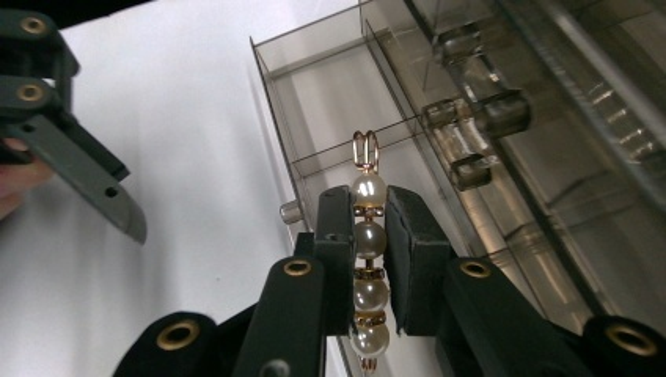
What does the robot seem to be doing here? Handling a pearl hair clip by a clear box
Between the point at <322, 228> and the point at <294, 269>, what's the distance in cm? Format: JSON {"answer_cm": 1.2}
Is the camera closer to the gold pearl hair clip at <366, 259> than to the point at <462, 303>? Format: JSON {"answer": false}
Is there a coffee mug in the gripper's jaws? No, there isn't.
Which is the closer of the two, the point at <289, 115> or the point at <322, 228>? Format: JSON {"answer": "point at <322, 228>"}
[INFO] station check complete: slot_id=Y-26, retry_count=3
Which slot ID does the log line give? The log line gives the slot ID as Y-26.
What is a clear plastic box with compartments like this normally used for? It is normally used for storing and sorting small items.
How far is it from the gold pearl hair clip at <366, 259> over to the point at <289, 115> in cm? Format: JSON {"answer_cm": 13.4}
